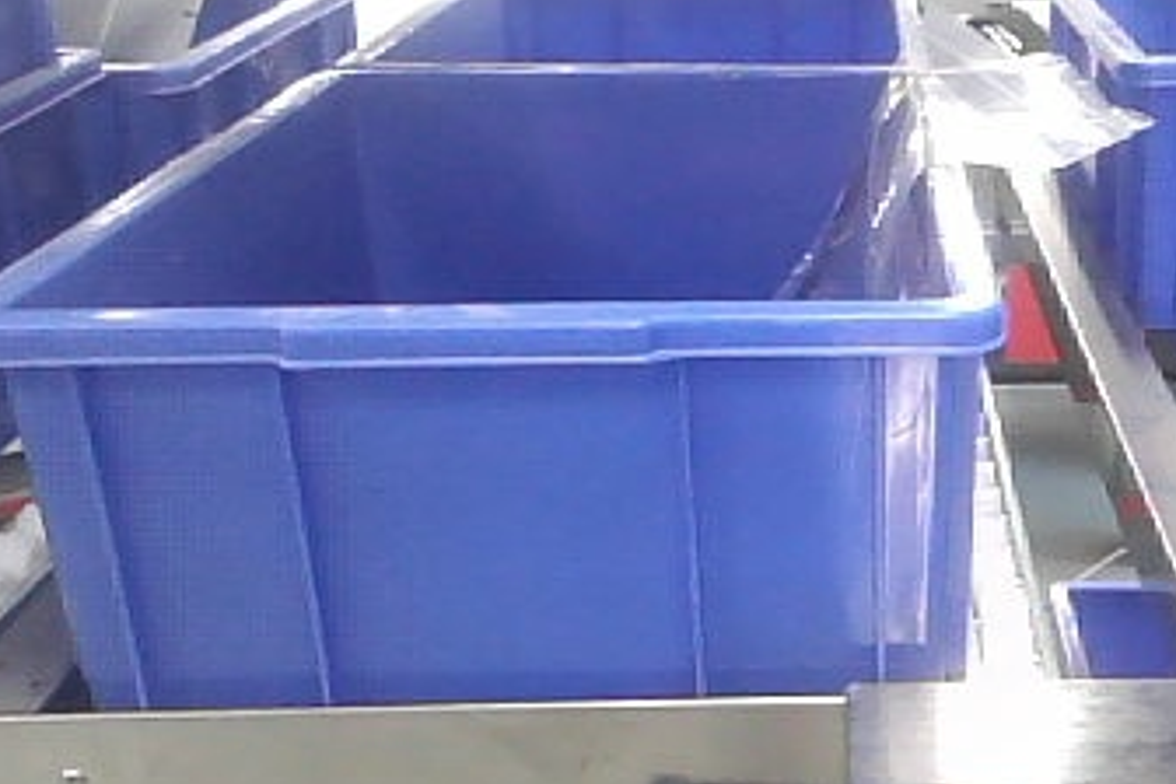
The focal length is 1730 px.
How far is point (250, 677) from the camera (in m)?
0.616
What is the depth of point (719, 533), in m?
0.594
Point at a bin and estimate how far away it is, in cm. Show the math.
Location: (467, 379)
Edges: (16, 392), (978, 372)
Span in the image = √((978 − 16)² + (392 − 372)²) = 962 px
True span ≈ 31.3 cm
Distance from the camera = focal length × true span / span in the image = 1730 × 31.3 / 962 = 56.3 cm
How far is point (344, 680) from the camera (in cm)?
61.8
